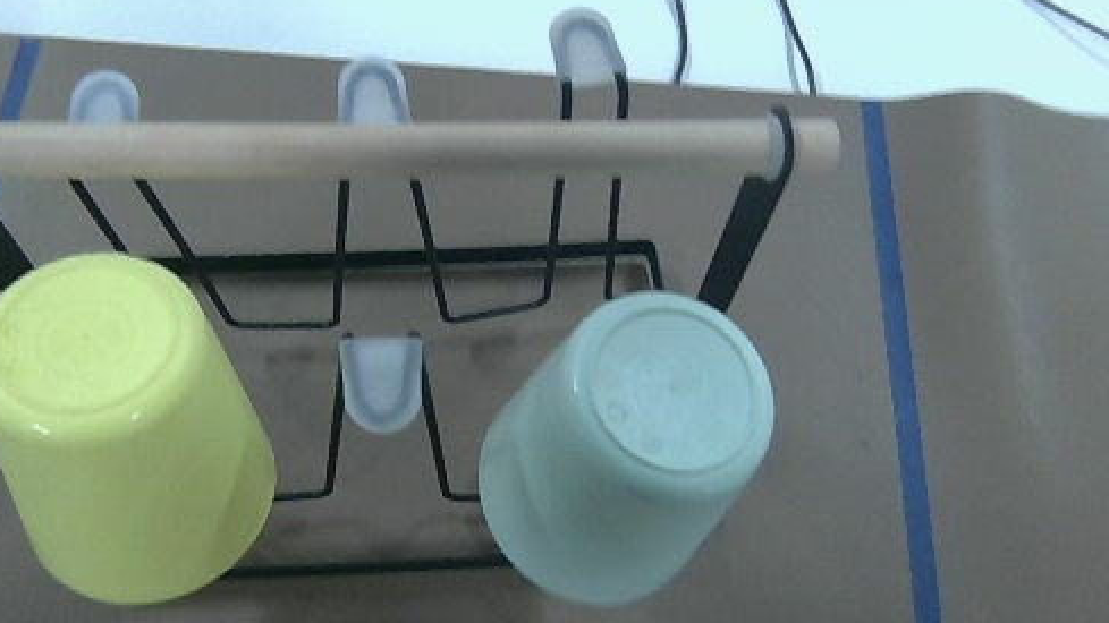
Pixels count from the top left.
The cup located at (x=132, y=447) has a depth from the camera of 25.8 cm.
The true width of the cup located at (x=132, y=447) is 6.2 cm.
